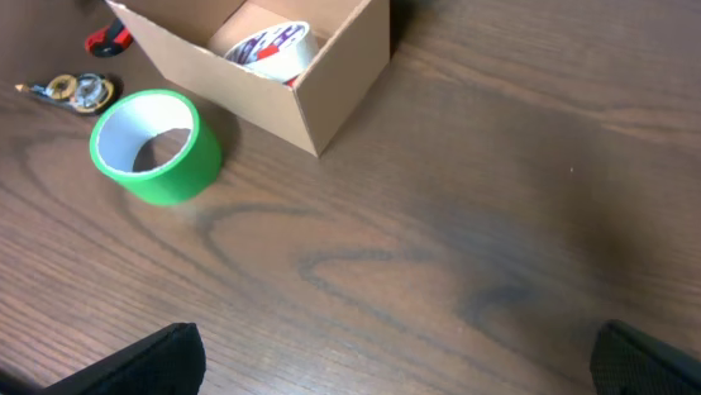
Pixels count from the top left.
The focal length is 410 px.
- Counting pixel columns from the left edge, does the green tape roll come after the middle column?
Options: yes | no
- no
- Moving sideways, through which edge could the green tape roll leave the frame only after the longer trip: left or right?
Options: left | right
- right
